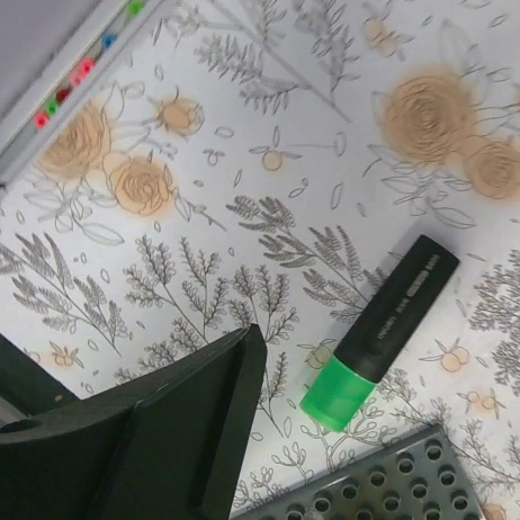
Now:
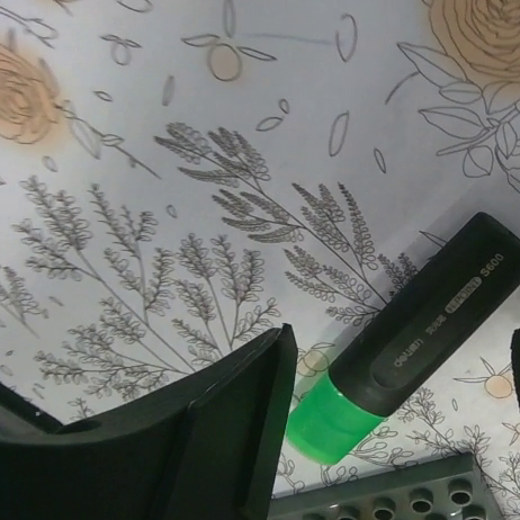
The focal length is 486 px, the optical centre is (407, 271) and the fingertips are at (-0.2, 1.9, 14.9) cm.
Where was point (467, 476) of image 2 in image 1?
[437, 437]
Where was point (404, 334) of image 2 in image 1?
[383, 315]
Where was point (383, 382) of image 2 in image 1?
[372, 351]
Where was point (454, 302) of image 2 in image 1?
[412, 289]
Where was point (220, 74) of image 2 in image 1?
[268, 167]
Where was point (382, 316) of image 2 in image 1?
[367, 309]
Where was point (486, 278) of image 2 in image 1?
[430, 271]
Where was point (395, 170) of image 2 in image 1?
[370, 215]
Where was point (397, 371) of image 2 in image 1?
[381, 342]
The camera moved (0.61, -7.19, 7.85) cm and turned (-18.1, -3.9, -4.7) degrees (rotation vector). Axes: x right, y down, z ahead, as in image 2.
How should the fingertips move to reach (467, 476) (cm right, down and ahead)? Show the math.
Match in image 1: (437, 437)
Lens distortion: small
Without the rotation = (437, 437) rotated by (18.1, 3.9, 4.7) degrees = (461, 281)
Parallax in y = 281 - 476 = -195 px
Pixels from centre = 281 - 271 = 10 px
Depth = (focal length * move down - pixels from centre * move ahead) / parallax = (486 * (-7.19) - 10 * 7.85) / (-195) = (-3494.34 - 78.5) / (-195) = -3572.84 / (-195) = 18.3 cm
Right of the camera = (x - centre x) * depth / focal length = (467 - 407) * 18.3 / 486 = 2.3 cm
Down from the camera = (y - centre y) * depth / focal length = (476 - 271) * 18.3 / 486 = 7.7 cm
From the fingertips = (right, down, depth) - fingertips = (2.3, 7.7, 18.3) - (-0.2, 1.9, 14.9) = (2.5, 5.8, 3.4) cm
Between the fingers? no
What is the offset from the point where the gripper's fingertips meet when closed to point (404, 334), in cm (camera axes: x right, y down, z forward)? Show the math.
Match in image 1: (383, 315)
Lens distortion: small
Without the rotation = (383, 315) rotated by (18.1, 3.9, 4.7) degrees = (419, 159)
Parallax in y = 159 - 334 = -175 px
Pixels from centre = 159 - 271 = -112 px
Depth = (focal length * move down - pixels from centre * move ahead) / parallax = (486 * (-7.19) - (-112) * 7.85) / (-175) = (-3494.34 - (-879.2)) / (-175) = -2615.14 / (-175) = 14.9 cm
Right of the camera = (x - centre x) * depth / focal length = (404 - 407) * 14.9 / 486 = -0.1 cm
Down from the camera = (y - centre y) * depth / focal length = (334 - 271) * 14.9 / 486 = 1.9 cm
From the fingertips = (right, down, depth) - fingertips = (-0.1, 1.9, 14.9) - (-0.2, 1.9, 14.9) = (0.1, 0.0, 0.0) cm
Between the fingers? yes
